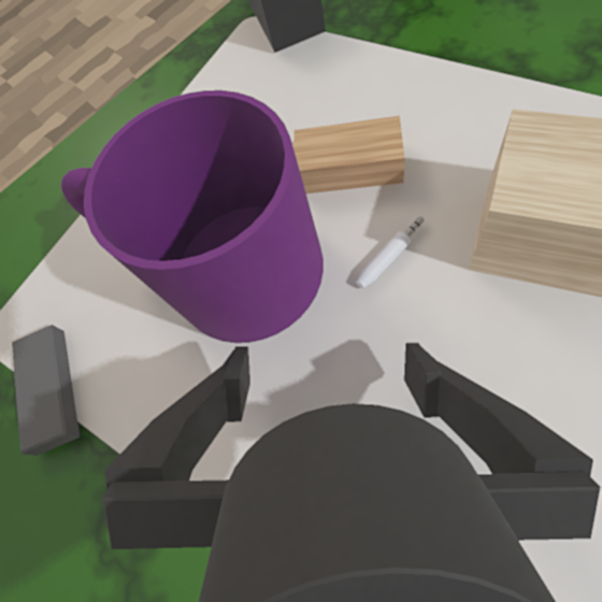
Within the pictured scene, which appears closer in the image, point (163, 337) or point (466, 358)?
point (466, 358)

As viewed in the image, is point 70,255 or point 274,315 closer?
point 274,315

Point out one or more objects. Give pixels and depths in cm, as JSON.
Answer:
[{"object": "plug", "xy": [387, 255], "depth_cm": 21.1}, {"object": "block", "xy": [350, 155], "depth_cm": 22.4}, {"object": "mug", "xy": [201, 203], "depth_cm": 22.8}]

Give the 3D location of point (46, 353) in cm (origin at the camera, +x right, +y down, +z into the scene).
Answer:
(-12.6, 2.6, 21.9)

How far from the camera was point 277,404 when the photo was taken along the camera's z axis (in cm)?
20.0

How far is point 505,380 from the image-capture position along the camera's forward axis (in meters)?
0.186

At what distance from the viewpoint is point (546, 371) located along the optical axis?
18.4 cm

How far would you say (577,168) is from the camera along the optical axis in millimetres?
165

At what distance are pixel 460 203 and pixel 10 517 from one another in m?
0.262

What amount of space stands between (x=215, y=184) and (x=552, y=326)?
6.69 inches

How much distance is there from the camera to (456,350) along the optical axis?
0.638ft

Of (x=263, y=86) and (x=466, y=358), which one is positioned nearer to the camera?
(x=466, y=358)

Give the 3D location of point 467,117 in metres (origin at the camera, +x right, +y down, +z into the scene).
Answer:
(0.092, -0.102, 0.244)

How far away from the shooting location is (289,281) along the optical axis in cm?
18.3

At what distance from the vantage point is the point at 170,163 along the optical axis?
0.653 feet

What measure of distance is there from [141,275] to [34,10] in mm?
2122

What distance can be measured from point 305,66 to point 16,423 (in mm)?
266

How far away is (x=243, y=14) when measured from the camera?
0.318 meters
